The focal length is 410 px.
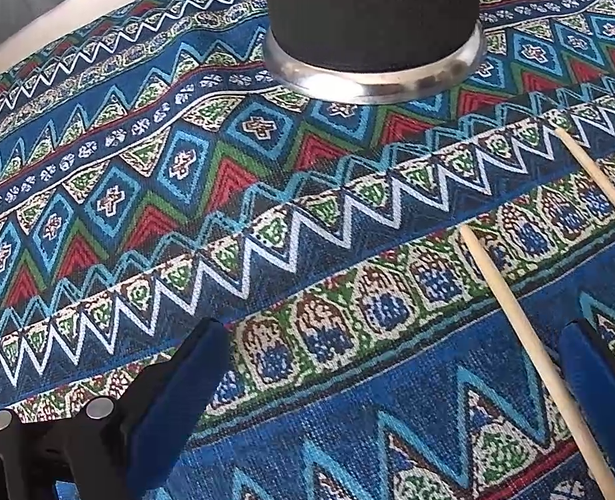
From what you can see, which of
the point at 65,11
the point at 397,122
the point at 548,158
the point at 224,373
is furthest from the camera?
the point at 65,11

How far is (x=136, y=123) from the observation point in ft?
0.614

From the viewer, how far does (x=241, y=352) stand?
0.122 metres

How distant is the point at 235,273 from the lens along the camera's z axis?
13.6cm

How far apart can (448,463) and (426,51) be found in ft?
0.508

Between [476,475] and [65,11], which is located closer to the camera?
[476,475]

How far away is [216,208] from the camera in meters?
0.151

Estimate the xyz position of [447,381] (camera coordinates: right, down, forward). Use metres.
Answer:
(0.038, 0.038, 0.107)

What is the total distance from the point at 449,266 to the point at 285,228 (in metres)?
0.056

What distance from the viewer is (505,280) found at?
0.117 meters

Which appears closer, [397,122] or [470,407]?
[470,407]

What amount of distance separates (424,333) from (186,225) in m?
0.092

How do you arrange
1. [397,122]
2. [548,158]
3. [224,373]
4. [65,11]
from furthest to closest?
[65,11], [397,122], [548,158], [224,373]

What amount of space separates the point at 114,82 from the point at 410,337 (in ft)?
0.706

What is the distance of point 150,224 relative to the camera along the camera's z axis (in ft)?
0.501

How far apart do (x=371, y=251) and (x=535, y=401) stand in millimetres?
69

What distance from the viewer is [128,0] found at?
35.0cm

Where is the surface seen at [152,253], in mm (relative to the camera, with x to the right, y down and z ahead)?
(-58, 2, 145)

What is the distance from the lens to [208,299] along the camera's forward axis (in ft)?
0.437

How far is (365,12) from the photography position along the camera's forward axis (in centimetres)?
13.8

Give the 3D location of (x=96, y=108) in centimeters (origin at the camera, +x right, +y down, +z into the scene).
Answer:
(-12.3, -7.4, 20.2)

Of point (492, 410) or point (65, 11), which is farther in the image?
point (65, 11)

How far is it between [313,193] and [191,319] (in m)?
0.061
